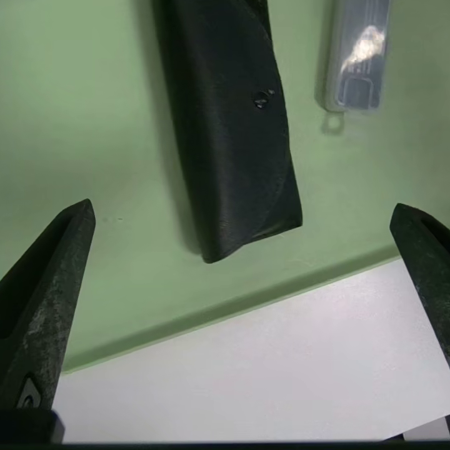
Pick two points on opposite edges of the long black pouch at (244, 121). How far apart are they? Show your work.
True span ≈ 6.7 cm
Edges: (176, 133), (286, 114)
Apparent span = √((286 − 176)² + (133 − 114)²) = 112 px
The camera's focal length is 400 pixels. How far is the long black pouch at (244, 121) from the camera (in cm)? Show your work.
Depth = focal length × true span / apparent span = 400 × 6.7 / 112 = 23.9 cm
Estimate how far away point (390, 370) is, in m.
0.304
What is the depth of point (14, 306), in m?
0.082
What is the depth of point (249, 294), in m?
0.281
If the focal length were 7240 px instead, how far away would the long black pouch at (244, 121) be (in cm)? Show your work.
Depth = focal length × true span / apparent span = 7240 × 6.7 / 112 = 433.1 cm
